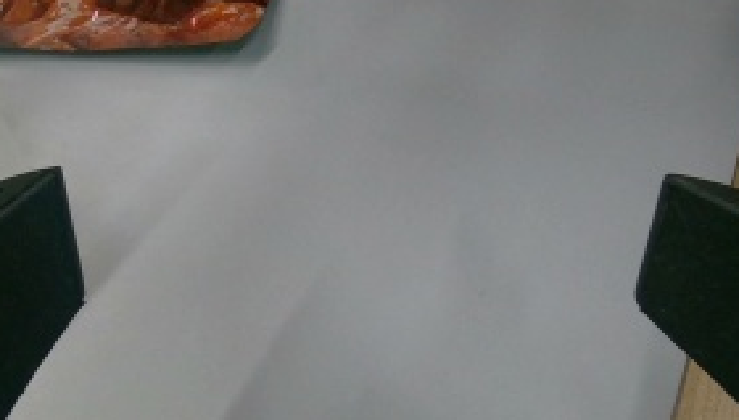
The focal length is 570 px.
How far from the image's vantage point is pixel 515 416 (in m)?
0.137

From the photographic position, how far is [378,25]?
0.227 metres

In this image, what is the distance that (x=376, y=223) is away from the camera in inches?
6.70

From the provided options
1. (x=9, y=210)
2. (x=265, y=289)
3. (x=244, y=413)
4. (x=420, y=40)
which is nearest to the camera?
(x=9, y=210)

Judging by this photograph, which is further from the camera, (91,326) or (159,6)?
(159,6)

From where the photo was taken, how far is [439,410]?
0.137 metres

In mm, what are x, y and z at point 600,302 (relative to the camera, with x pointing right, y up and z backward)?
(60, -24, -156)

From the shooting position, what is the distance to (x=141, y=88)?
0.205 meters

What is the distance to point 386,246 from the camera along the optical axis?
0.165 metres

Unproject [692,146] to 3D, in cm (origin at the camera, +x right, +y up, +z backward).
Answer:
(10.2, 2.0, -19.0)

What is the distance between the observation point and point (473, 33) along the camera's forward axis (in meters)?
0.225

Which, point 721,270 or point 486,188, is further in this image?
point 486,188

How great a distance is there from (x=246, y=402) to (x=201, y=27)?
144mm

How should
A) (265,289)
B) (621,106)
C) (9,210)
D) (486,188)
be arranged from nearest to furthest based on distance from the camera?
(9,210)
(265,289)
(486,188)
(621,106)

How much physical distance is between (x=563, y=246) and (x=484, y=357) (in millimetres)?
42

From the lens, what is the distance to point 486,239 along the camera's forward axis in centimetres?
16.7

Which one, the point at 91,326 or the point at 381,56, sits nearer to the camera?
the point at 91,326

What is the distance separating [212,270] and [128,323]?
0.087ft

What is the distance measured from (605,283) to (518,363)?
0.114ft

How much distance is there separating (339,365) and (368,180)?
61 mm

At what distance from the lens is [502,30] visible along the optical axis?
0.226 metres

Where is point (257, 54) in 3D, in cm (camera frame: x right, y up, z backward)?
(-4.4, 6.0, -21.7)

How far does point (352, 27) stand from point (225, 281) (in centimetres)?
12.0
